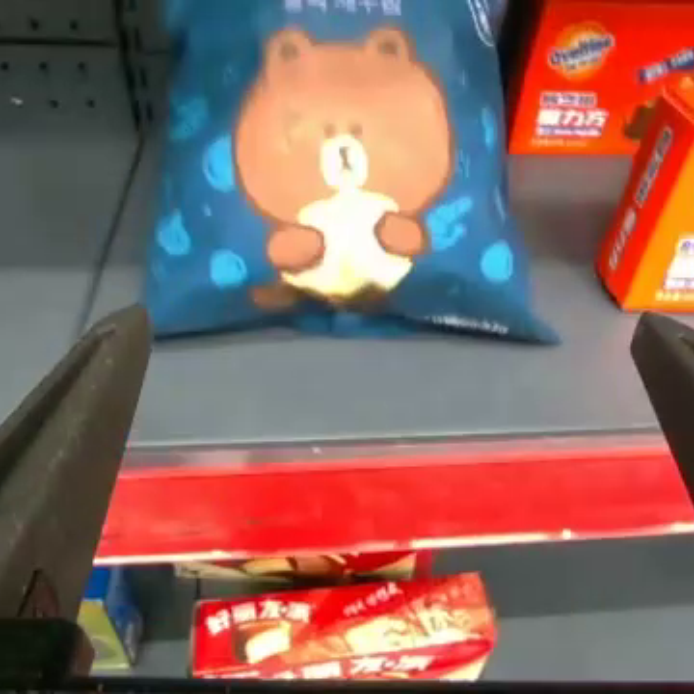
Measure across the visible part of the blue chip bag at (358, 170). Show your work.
Actual span: about 14.1 cm
Edge pixels: (162, 170), (504, 170)
Span in the image = 504 - 162 = 342 px
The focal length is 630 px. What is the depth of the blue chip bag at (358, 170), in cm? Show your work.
Distance from the camera = focal length * actual span / span in the image = 630 * 14.1 / 342 = 26.0 cm
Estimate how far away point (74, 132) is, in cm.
44.1
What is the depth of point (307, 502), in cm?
25.4
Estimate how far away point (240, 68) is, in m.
0.236
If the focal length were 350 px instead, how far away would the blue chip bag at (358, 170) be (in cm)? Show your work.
Distance from the camera = focal length * actual span / span in the image = 350 * 14.1 / 342 = 14.4 cm
